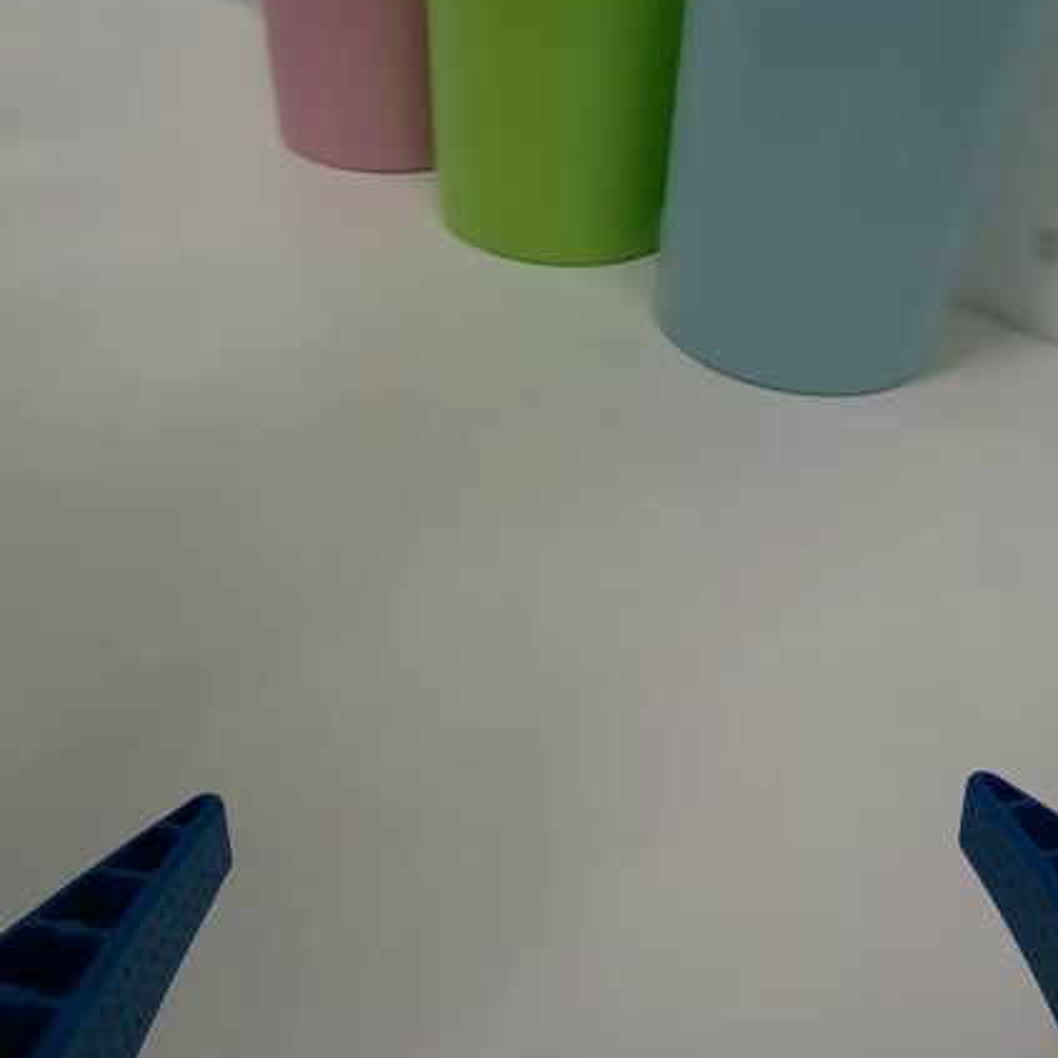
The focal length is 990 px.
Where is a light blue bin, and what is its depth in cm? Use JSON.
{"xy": [861, 36], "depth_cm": 37.3}
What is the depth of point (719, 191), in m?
0.44
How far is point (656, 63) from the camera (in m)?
0.50
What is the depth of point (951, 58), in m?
0.38
